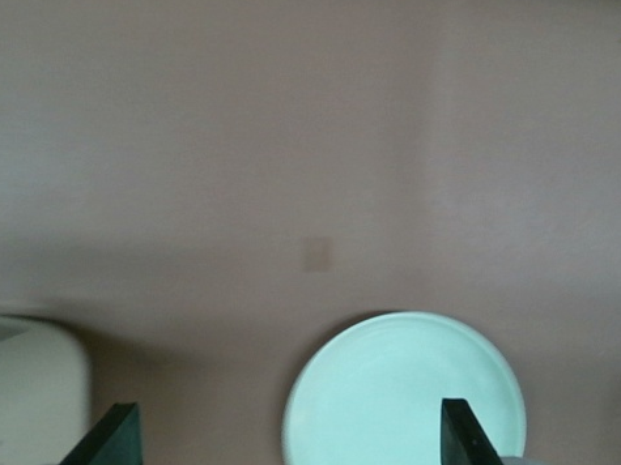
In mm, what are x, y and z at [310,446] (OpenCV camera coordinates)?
(0, 179, 426)

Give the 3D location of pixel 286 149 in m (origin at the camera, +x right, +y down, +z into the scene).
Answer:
(-0.020, -0.072, 0.439)

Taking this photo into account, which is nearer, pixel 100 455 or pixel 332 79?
pixel 100 455

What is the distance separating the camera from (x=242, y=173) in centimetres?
43.8

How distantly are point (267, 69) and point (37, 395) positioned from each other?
0.30 metres

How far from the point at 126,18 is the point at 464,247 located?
0.35m

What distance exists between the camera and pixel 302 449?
42.3 centimetres

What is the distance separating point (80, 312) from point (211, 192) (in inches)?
5.93

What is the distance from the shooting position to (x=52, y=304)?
436 mm

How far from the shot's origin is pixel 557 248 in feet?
1.47

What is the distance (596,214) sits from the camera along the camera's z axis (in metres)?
0.45

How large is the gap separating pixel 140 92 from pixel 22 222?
14.9 cm

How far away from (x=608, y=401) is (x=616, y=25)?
1.122 ft

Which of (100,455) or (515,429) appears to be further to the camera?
(515,429)

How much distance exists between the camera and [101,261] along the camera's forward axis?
0.44 m

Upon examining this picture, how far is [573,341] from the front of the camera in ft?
1.47

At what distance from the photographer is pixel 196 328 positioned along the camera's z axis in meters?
0.44

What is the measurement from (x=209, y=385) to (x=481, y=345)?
0.769ft

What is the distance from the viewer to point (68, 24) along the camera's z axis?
16.99 inches

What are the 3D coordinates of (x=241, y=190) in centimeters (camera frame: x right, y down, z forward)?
(-5.9, -3.7, 43.8)
